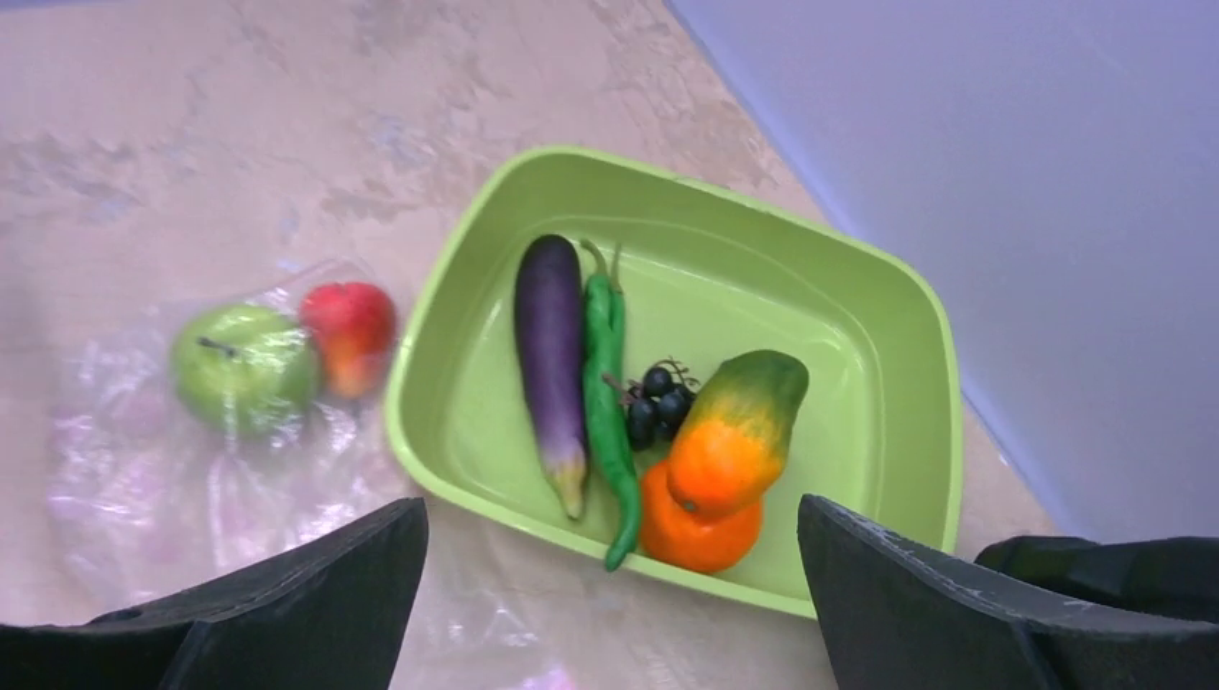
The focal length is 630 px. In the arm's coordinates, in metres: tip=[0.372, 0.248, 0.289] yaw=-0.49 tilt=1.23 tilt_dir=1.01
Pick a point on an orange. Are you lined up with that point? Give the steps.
Orange: pixel (696, 542)
Spot straight below the gripper: (525, 619)
Gap right in the picture ≈ 0.094 m
Gap up in the picture ≈ 0.038 m
Picture right, in the arm's axes = (cos(yaw), sin(yaw)) = (cos(-0.49), sin(-0.49)) = (0.882, -0.471)
Picture up, in the arm's axes = (-sin(yaw), cos(yaw)) = (0.471, 0.882)
Move = gap right × picture right + gap up × picture up = 0.094 × (0.882, -0.471) + 0.038 × (0.471, 0.882) = (0.101, -0.011) m
Goal = tip + move = (0.372, 0.248) + (0.101, -0.011) = (0.473, 0.237) m
Length of the move = √(0.101² + (-0.011)²) = 0.102 m
Lined up (within 0.02 m)? 0.102 ≥ 0.02, so no
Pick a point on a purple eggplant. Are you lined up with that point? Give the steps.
Purple eggplant: pixel (548, 309)
Spot straight below the gripper: (525, 619)
Gap right in the picture ≈ 0.001 m
Gap up in the picture ≈ 0.196 m
Picture right, in the arm's axes = (cos(yaw), sin(yaw)) = (cos(-0.49), sin(-0.49)) = (0.882, -0.471)
Picture up, in the arm's axes = (-sin(yaw), cos(yaw)) = (0.471, 0.882)
Move = gap right × picture right + gap up × picture up = 0.001 × (0.882, -0.471) + 0.196 × (0.471, 0.882) = (0.093, 0.172) m
Goal = tip + move = (0.372, 0.248) + (0.093, 0.172) = (0.465, 0.420) m
Length of the move = √(0.093² + 0.172²) = 0.196 m
Lined up (within 0.02 m)? 0.196 ≥ 0.02, so no
